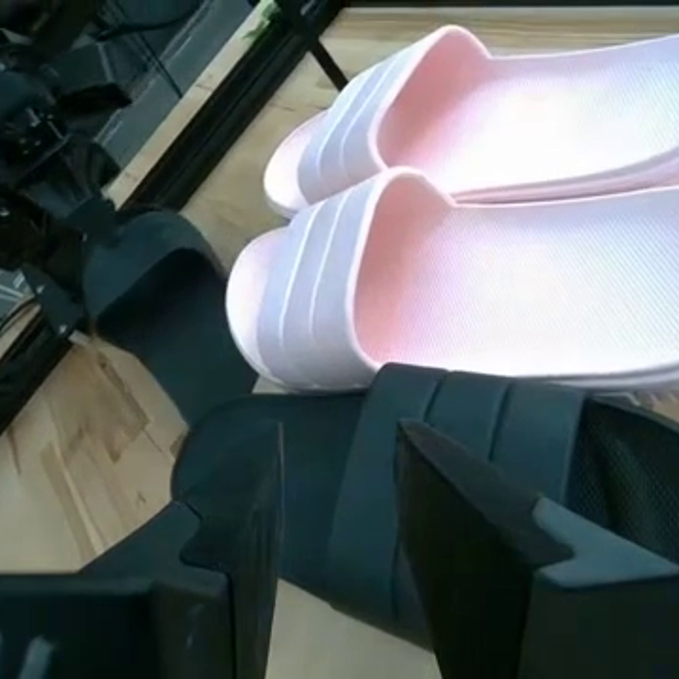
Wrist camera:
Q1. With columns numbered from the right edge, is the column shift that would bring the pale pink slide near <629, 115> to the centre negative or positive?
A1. positive

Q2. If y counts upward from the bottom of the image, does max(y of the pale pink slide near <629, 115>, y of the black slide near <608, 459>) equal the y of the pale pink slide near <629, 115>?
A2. yes

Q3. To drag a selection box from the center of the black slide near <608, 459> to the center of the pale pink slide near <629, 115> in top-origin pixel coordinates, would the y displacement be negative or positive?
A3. negative

